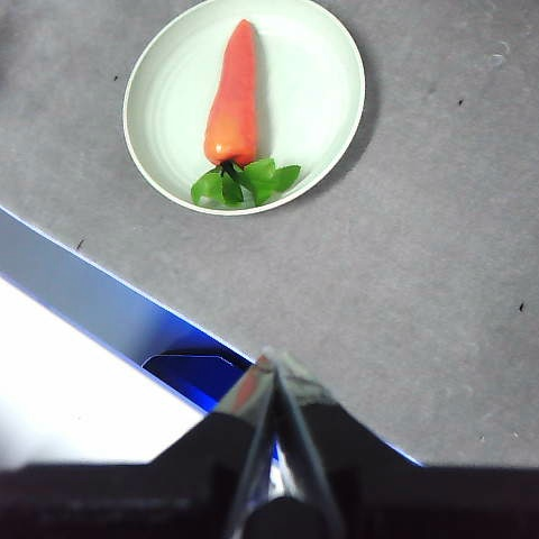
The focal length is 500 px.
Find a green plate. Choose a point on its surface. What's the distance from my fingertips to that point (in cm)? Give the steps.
Where the fingertips would meet: at (276, 365), depth ~ 13.4 cm
Green plate: at (302, 102), depth ~ 42.0 cm
Forward = object depth - fingertip depth = 42.0 - 13.4 = 28.6 cm
Right of the fingertips ~ 2.1 cm
Down from the fingertips ~ -16.3 cm
Straight-line distance = sqrt(forward**2 + right**2 + down**2) = sqrt(28.6**2 + 2.1**2 + (-16.3)**2) = 33.0 cm
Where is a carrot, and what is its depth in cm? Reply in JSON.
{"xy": [231, 96], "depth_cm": 39.9}
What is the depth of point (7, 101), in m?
0.473
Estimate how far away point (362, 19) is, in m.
0.430
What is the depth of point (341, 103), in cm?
40.4
